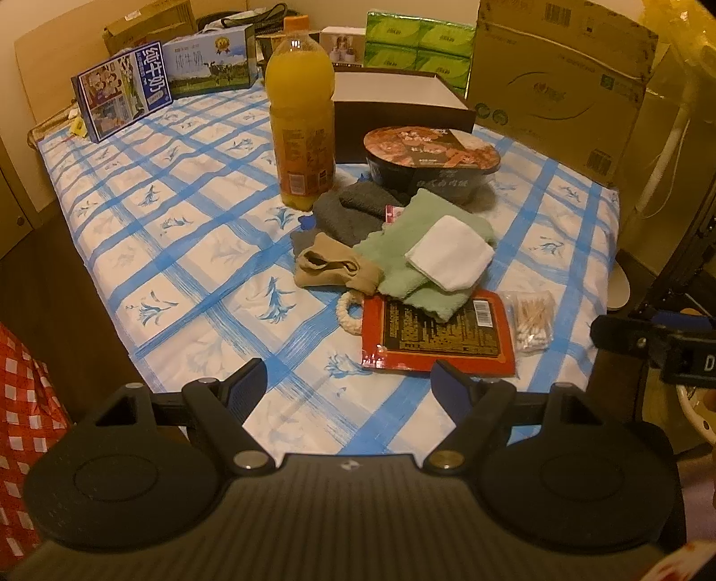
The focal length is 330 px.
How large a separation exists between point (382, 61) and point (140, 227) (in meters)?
0.667

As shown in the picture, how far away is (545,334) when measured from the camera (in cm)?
32.5

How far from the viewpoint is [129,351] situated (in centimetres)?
31.3

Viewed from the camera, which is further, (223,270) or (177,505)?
(223,270)

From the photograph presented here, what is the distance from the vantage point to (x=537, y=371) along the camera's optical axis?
0.311 metres

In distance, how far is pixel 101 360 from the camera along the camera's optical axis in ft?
2.844

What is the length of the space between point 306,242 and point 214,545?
1.306 feet

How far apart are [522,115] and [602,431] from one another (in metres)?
0.780

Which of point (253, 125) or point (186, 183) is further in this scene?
point (253, 125)

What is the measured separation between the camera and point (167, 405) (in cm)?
8.4

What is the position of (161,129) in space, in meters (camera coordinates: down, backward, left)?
(-0.392, -0.690, 0.479)

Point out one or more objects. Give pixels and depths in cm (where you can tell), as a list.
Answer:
- red packet [441,333]: 32.6 cm
- instant noodle bowl [430,157]: 42.2 cm
- orange juice bottle [301,121]: 37.5 cm
- open brown box [398,101]
- white rope ring [343,314]
- folded white cloth [450,256]: 33.9 cm

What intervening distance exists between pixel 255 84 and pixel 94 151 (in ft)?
1.748

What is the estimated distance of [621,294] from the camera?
93.8 centimetres

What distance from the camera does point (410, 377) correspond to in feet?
1.024

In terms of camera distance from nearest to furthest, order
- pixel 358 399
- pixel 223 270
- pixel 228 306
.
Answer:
pixel 358 399, pixel 228 306, pixel 223 270

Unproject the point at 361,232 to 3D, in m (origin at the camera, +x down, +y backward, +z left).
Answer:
(-0.063, -0.414, -0.015)

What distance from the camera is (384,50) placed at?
673 millimetres
